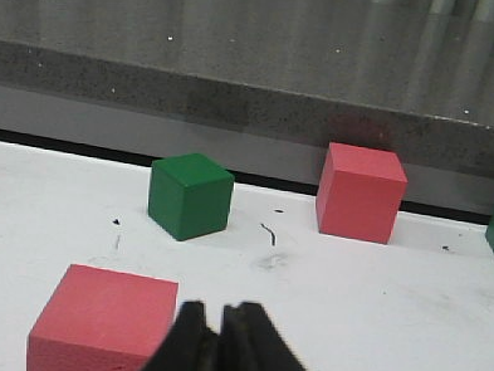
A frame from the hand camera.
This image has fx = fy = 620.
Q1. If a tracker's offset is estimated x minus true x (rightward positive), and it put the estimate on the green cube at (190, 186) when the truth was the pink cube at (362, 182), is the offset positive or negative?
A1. negative

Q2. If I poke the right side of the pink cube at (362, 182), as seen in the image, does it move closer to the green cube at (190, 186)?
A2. yes

